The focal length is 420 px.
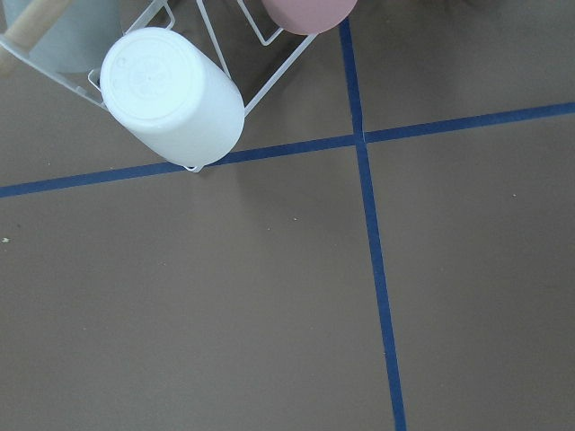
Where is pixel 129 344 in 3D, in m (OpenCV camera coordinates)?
(-0.147, 0.119, 0.389)

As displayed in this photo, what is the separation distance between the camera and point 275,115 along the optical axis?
1.251 feet

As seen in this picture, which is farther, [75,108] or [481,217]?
[75,108]

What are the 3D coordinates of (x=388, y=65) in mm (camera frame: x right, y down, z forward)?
(91, -137, 375)

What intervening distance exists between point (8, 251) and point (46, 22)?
26.3 centimetres

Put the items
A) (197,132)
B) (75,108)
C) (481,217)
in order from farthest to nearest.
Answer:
1. (75,108)
2. (481,217)
3. (197,132)

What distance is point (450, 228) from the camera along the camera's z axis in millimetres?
371

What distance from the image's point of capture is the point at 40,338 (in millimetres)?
395

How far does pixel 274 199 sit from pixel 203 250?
80mm

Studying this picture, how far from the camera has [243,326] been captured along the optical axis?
0.38m

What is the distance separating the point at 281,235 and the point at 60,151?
22.4 centimetres

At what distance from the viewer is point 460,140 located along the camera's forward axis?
37.1 centimetres

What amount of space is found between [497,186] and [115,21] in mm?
335

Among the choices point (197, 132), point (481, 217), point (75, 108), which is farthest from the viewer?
point (75, 108)

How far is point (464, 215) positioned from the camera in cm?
37.0

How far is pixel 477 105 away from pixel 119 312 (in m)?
0.38

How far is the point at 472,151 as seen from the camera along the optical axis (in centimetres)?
37.0

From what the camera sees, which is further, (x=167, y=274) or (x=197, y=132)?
(x=167, y=274)

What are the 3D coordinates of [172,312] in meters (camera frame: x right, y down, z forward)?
(-0.106, 0.089, 0.387)

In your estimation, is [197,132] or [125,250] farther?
[125,250]

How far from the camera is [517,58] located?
36.8 centimetres

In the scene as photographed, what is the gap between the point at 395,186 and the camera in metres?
0.37

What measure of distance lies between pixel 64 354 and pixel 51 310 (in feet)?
0.14
